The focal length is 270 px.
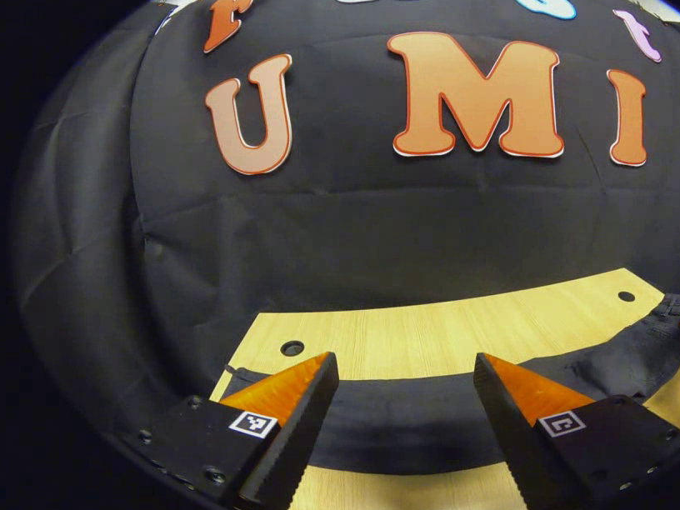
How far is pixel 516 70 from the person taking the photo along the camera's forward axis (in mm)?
326

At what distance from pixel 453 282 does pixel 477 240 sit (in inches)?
5.40

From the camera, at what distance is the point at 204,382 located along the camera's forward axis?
70.3 cm

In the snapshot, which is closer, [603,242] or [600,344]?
[600,344]

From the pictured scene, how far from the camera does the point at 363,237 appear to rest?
588mm

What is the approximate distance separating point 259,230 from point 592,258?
0.90m

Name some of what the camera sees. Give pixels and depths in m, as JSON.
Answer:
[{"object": "light wooden table", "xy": [456, 323], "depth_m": 0.561}]

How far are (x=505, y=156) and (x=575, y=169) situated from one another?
0.19 meters

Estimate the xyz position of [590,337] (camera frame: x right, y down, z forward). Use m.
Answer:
(0.526, 0.222, 0.361)

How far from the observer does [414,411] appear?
1.159ft

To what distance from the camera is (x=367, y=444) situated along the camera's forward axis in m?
0.31

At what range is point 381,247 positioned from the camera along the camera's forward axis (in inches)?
23.29

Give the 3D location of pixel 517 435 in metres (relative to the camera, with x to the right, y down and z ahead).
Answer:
(0.059, 0.080, 0.061)

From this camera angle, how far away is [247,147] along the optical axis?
544 mm

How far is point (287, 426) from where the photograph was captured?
0.08 meters

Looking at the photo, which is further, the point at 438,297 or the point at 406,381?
the point at 438,297

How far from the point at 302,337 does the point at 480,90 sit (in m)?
0.74

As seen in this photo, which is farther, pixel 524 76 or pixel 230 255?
pixel 230 255
